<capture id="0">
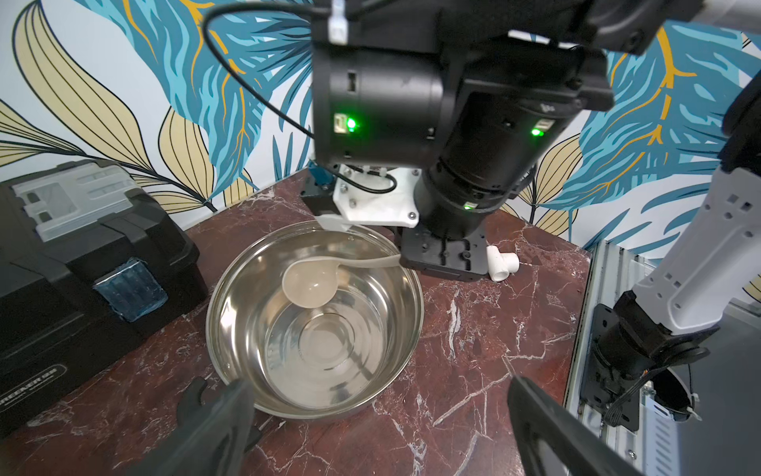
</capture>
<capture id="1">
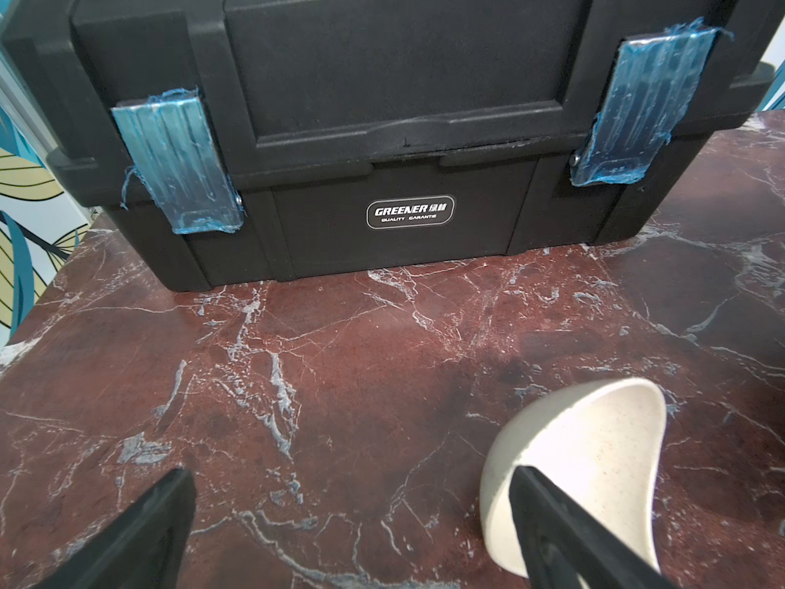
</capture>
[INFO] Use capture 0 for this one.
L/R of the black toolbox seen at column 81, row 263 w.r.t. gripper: Left.
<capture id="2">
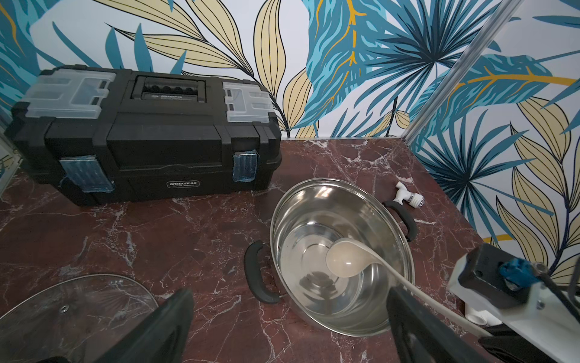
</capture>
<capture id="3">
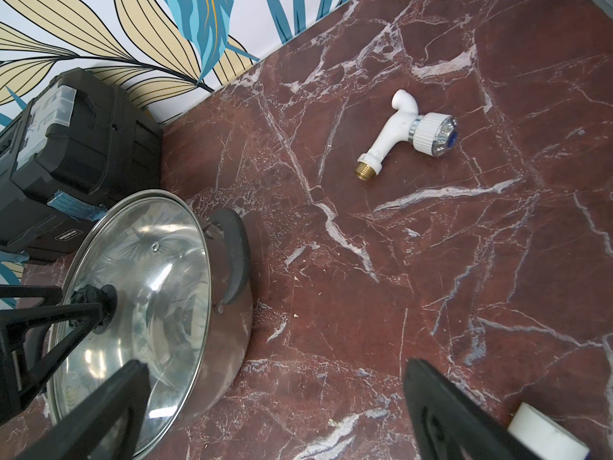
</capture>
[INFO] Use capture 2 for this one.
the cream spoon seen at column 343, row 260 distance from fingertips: 0.308 m.
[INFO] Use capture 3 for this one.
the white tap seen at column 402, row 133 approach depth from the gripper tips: 0.244 m.
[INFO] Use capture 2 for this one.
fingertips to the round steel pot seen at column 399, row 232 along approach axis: 0.247 m.
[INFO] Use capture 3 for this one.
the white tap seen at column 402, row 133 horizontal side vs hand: Right.
